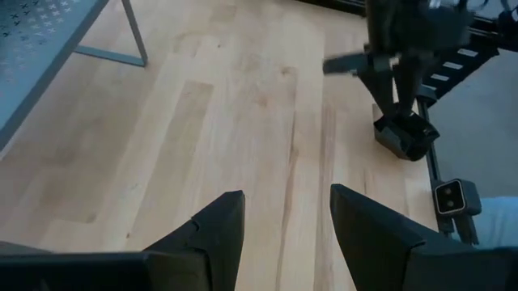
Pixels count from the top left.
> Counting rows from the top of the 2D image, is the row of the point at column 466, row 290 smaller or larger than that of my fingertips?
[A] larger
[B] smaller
A
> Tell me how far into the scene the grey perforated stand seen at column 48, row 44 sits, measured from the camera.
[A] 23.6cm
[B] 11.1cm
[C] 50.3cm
A
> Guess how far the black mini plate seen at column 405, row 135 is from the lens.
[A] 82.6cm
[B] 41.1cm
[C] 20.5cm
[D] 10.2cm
B
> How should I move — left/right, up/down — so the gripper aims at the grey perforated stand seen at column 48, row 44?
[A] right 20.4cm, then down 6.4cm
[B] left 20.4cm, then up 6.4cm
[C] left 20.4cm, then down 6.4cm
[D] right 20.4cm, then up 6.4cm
B
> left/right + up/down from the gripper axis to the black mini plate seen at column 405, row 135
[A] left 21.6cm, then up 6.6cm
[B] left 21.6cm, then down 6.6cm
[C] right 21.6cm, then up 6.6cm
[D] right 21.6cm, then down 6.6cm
D
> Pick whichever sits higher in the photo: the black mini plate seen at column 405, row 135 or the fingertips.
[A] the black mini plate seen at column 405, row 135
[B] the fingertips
A
